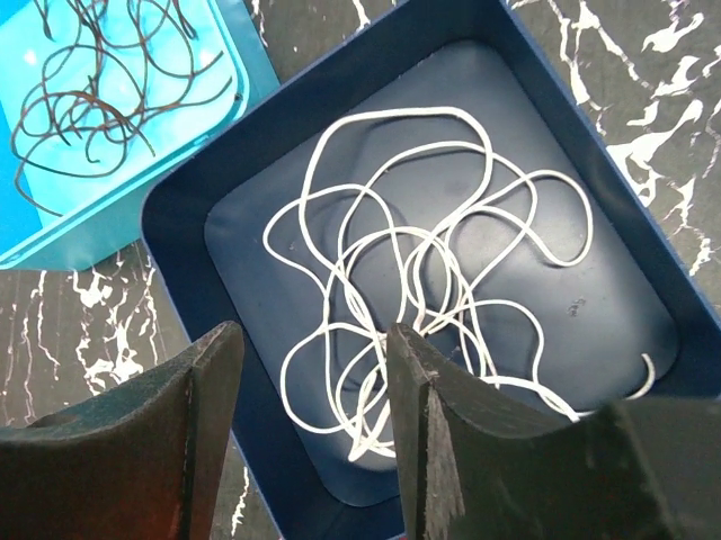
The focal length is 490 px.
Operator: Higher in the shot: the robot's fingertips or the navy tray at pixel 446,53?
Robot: the navy tray at pixel 446,53
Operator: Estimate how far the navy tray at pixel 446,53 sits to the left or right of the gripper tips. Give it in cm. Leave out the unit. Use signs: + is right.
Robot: 6.4
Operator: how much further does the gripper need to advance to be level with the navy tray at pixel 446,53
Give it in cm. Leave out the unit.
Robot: 15.3
